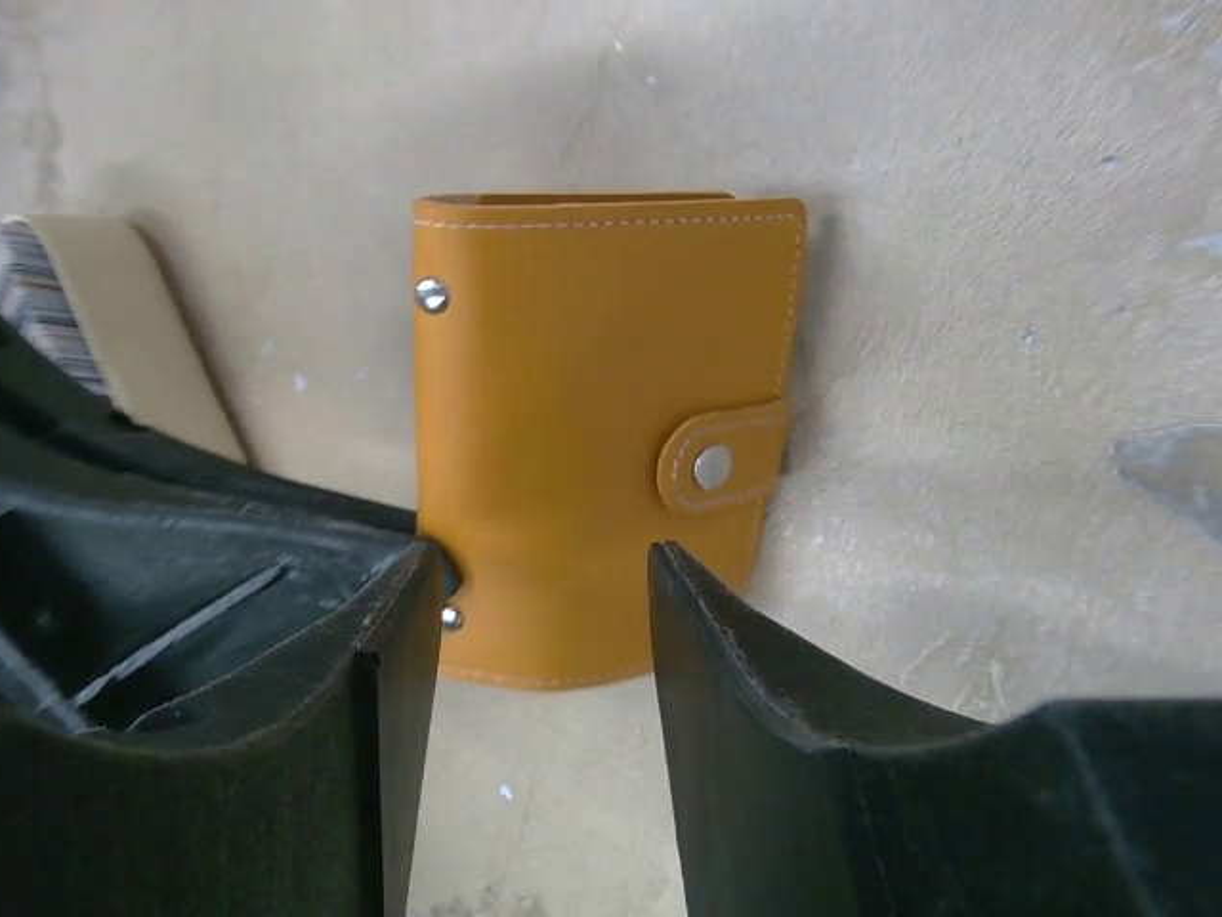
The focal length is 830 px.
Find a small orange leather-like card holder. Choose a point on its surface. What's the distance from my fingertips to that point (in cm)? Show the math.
Where the fingertips would meet: at (543, 557), depth ≈ 15.0 cm
Small orange leather-like card holder: at (606, 300), depth ≈ 15.0 cm
Ahead = object depth - fingertip depth = 15.0 - 15.0 = 0.0 cm
Right of the fingertips ≈ 1.1 cm
Down from the fingertips ≈ -4.6 cm
Straight-line distance = sqrt(ahead^2 + right^2 + down^2) = sqrt(0.0^2 + 1.1^2 + (-4.6)^2) = 4.7 cm
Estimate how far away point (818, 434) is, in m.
0.184
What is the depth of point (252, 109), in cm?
28.4
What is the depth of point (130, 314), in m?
0.324
